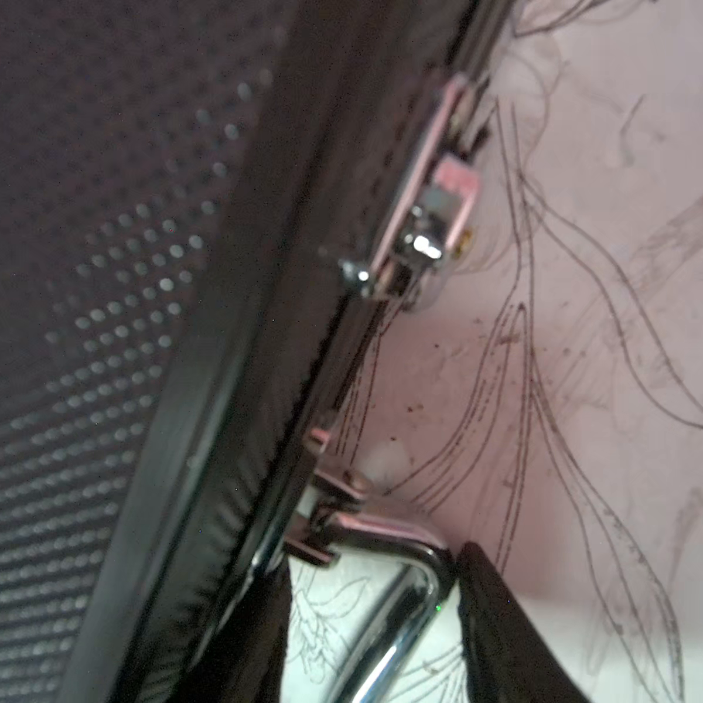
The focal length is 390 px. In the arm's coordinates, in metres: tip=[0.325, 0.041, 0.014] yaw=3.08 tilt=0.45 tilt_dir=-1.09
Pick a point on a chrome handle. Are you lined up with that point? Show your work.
Chrome handle: pixel (401, 608)
Where the gripper would land: (384, 552)
Offset right in the picture: about 0.006 m
Offset up in the picture: about -0.013 m
Picture right, in the arm's axes = (cos(yaw), sin(yaw)) = (cos(3.08), sin(3.08)) = (-0.998, 0.062)
Picture up, in the arm's axes = (-sin(yaw), cos(yaw)) = (-0.062, -0.998)
Move = offset right * picture right + offset up * picture up = 0.006 * (-0.998, 0.062) + (-0.013) * (-0.062, -0.998) = (-0.005, 0.013) m
Goal = tip + move = (0.325, 0.041) + (-0.005, 0.013) = (0.320, 0.054) m
Distance to move = sqrt((-0.005)^2 + 0.013^2) = 0.014 m
Lined up (within 0.02 m)? 0.014 < 0.02, so yes
